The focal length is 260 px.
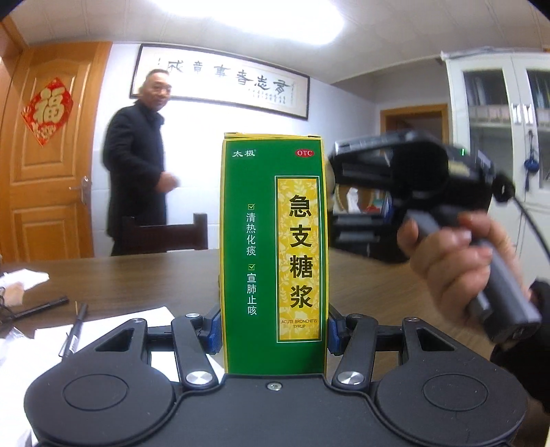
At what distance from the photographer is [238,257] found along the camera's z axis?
12.1 centimetres

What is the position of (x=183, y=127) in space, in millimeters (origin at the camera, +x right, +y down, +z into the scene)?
(-705, -857, 1710)

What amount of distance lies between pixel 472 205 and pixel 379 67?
2416 mm

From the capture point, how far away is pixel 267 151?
0.121 meters

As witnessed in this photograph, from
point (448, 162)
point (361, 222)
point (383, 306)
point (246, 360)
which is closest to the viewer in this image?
point (246, 360)

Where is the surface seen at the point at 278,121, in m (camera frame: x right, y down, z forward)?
(0.017, -1.062, 2.097)

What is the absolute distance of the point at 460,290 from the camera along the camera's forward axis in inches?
4.81

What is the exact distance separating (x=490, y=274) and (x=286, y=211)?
129mm

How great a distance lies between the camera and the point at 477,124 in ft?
4.050

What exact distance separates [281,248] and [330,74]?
8.551 ft

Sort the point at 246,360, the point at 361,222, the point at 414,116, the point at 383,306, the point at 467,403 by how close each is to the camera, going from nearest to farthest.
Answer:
the point at 467,403, the point at 246,360, the point at 361,222, the point at 383,306, the point at 414,116

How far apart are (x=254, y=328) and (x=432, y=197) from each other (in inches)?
6.22

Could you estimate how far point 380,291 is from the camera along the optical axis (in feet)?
1.555

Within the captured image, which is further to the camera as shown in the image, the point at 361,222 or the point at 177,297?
the point at 177,297

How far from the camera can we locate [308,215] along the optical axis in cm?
12.1

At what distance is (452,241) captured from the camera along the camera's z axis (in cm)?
13.0

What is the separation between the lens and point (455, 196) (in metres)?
0.162

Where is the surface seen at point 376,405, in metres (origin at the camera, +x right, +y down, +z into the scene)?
(0.026, 0.042, 0.054)

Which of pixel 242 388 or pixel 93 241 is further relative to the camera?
pixel 93 241

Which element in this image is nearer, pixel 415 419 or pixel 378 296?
pixel 415 419

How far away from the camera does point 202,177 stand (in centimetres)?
185.8

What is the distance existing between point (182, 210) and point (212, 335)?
1.872m

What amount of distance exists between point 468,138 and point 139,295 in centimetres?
197.2
